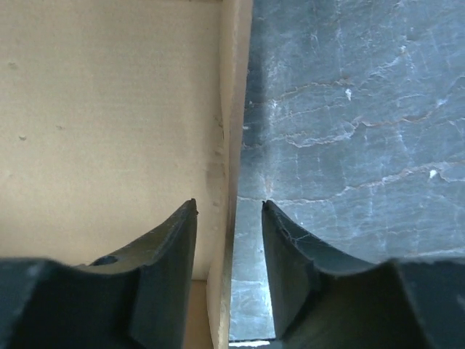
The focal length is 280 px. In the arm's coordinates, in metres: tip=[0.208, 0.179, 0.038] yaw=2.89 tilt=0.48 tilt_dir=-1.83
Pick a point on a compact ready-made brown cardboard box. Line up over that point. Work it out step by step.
Compact ready-made brown cardboard box: at (123, 91)
Spot straight below the gripper: (229, 189)
Error right in the image ~ -0.054 m
Error up in the image ~ 0.056 m
Image right, in the arm's axes = (cos(yaw), sin(yaw)) = (cos(2.89), sin(2.89)) = (-0.969, 0.249)
Image up, in the arm's axes = (-sin(yaw), cos(yaw)) = (-0.249, -0.969)
Move = error right * image right + error up * image up = -0.054 * (-0.969, 0.249) + 0.056 * (-0.249, -0.969) = (0.038, -0.068) m
New position = tip + move = (0.208, 0.179) + (0.038, -0.068) = (0.246, 0.111) m
Distance to move = sqrt(0.038**2 + (-0.068)**2) = 0.078 m
Lined up already (within 0.02 m)? 0.078 >= 0.02, so no
